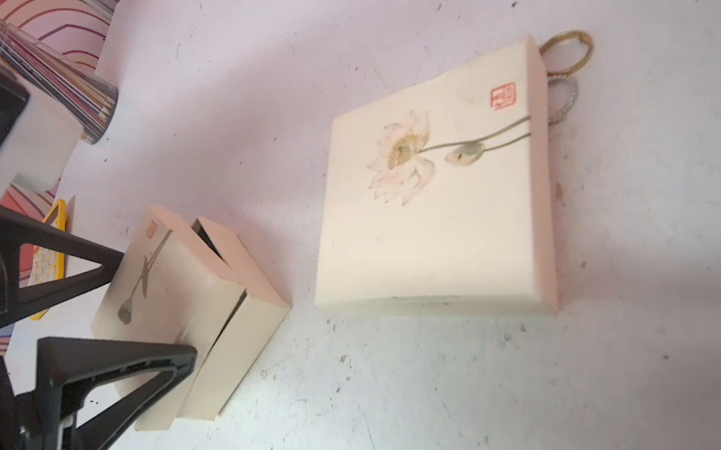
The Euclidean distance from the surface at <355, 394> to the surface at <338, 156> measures 0.11 meters.
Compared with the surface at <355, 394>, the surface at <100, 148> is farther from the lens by 0.32 meters.
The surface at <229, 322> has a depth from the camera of 0.21 meters.
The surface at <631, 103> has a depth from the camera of 0.18 meters.
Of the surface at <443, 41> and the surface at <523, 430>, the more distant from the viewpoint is the surface at <443, 41>.
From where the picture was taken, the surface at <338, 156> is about 0.20 meters away.
